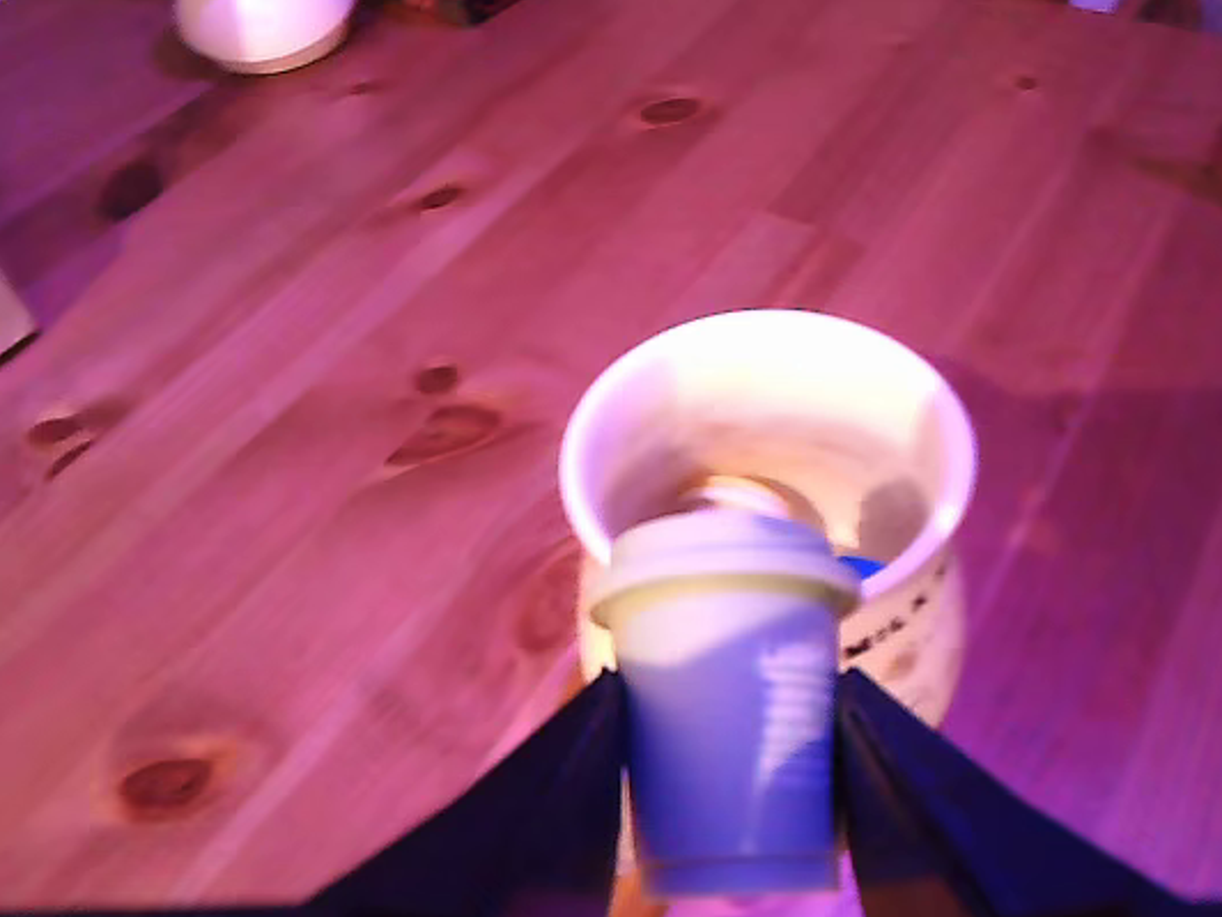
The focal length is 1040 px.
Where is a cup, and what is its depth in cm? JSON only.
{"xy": [720, 603], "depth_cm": 11.7}
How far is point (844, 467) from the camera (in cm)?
25.3
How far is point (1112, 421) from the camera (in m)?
0.32
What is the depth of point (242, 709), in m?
0.27
